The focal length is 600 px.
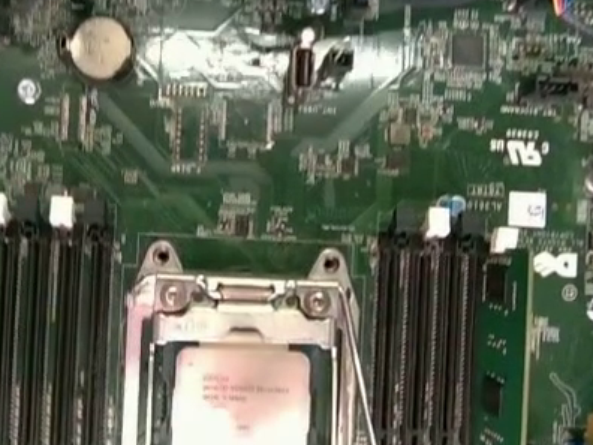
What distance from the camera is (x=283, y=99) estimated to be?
7.88 inches

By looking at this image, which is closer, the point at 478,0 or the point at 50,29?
the point at 50,29

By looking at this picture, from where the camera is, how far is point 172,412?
182mm

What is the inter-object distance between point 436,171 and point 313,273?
5.4cm

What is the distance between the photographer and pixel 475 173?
20.9 cm

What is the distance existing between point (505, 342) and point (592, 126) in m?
0.09

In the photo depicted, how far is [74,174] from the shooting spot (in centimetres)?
18.8

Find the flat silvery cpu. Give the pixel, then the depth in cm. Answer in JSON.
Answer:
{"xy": [241, 408], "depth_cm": 18.5}

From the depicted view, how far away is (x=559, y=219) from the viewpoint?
8.36 inches

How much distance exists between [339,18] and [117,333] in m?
0.13

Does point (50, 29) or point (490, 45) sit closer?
point (50, 29)

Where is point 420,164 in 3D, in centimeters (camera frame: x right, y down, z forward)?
(4.1, -1.9, 20.6)

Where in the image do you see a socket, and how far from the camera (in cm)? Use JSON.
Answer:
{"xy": [159, 321], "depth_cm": 18.5}

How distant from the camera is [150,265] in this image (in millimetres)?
190

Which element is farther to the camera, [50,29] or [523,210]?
[523,210]

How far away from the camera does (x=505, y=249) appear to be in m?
0.19

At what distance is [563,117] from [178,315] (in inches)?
5.75

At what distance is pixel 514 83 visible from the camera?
21.2 cm

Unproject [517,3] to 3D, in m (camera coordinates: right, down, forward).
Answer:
(0.075, -0.074, 0.214)
